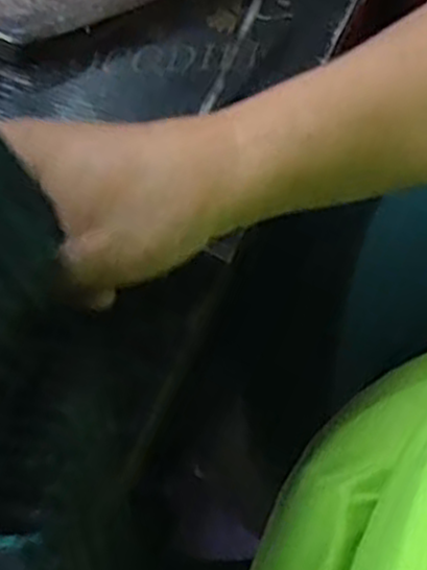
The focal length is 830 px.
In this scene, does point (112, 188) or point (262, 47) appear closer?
point (112, 188)

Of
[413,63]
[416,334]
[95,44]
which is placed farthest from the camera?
[416,334]

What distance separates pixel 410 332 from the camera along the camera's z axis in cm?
47.4

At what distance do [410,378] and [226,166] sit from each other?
18.8cm

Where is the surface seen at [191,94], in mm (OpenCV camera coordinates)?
(-11, -90, 387)

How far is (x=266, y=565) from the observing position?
0.381m

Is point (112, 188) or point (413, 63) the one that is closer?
point (112, 188)

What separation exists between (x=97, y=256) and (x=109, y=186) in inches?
0.91

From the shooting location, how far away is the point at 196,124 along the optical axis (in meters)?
0.283

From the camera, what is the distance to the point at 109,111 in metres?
0.380

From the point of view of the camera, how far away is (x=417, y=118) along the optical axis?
0.977 feet

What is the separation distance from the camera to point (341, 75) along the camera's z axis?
0.965ft

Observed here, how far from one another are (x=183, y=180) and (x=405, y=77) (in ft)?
0.294

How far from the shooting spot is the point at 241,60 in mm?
392

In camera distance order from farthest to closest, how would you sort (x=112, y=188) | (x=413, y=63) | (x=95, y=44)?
(x=95, y=44)
(x=413, y=63)
(x=112, y=188)

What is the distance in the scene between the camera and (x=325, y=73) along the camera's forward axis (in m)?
0.296

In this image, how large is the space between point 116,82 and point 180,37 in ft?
0.128

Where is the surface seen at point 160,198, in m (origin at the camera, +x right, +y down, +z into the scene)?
(-0.017, -0.028, 0.267)

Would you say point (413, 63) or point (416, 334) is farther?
point (416, 334)

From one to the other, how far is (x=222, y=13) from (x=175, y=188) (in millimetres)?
166

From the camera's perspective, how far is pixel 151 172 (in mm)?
266

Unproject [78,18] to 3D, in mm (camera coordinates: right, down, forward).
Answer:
(-61, -121, 370)

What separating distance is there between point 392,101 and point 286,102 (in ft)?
0.120
